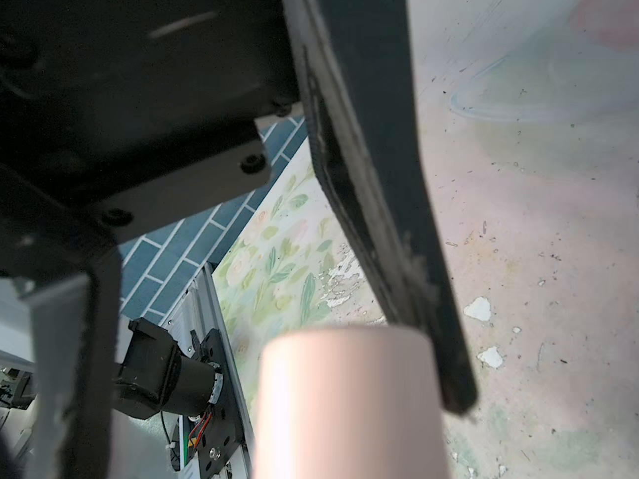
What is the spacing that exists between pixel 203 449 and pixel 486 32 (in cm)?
58.3

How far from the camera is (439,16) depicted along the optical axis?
1.620 feet

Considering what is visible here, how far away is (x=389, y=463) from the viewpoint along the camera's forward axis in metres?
0.06

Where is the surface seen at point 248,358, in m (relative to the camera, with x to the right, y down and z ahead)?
(-0.091, 0.148, 0.447)

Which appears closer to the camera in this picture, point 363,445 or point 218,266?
point 363,445

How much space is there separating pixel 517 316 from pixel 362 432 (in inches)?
8.49

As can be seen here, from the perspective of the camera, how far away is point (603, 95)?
0.839ft

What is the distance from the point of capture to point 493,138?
0.32 metres

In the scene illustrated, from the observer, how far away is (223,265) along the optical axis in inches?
25.63

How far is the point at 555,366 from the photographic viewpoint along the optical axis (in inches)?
7.84

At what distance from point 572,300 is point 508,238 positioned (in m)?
0.07

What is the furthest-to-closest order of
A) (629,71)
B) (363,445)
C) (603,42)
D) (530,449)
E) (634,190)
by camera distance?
(603,42) → (629,71) → (634,190) → (530,449) → (363,445)

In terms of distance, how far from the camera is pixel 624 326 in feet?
0.60

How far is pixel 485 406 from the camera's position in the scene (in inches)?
8.59

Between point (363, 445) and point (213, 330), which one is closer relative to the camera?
point (363, 445)

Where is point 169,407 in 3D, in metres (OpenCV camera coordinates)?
(-0.175, 0.186, 0.405)

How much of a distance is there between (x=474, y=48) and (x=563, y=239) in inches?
11.01

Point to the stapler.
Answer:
(351,410)
